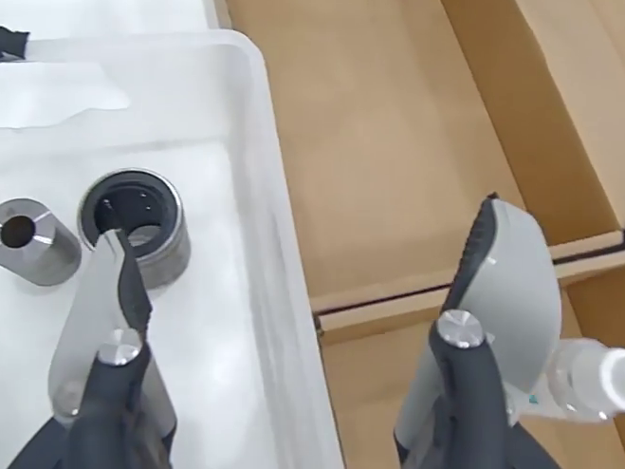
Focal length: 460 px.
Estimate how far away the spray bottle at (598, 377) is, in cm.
20.4
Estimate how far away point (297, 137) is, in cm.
33.7
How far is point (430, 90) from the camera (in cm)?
37.2
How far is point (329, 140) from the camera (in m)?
0.341
